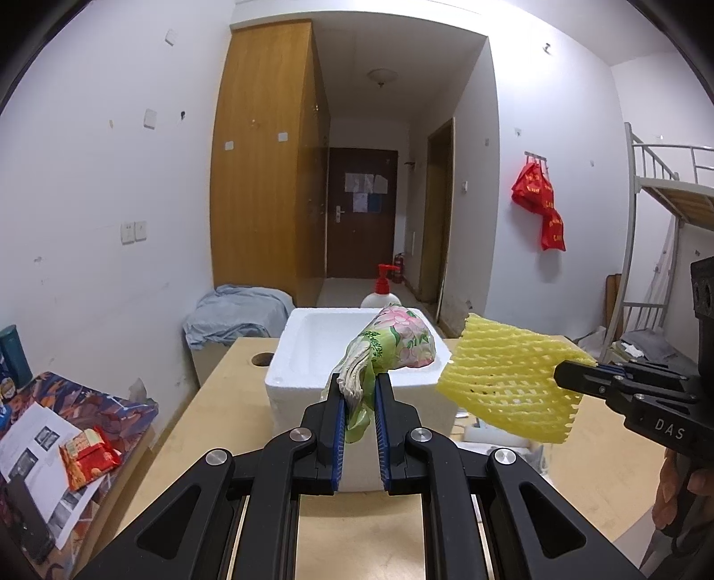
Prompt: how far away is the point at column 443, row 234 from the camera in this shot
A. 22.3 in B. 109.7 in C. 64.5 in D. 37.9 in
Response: B

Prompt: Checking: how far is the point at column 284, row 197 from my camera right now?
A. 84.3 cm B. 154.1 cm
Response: B

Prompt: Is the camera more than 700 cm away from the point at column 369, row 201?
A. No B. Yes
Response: A

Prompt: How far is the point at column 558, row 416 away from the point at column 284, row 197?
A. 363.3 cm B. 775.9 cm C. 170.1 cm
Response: C

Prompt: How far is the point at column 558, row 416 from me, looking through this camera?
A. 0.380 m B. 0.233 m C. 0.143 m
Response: C

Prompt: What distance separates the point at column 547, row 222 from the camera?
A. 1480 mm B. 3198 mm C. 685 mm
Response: A

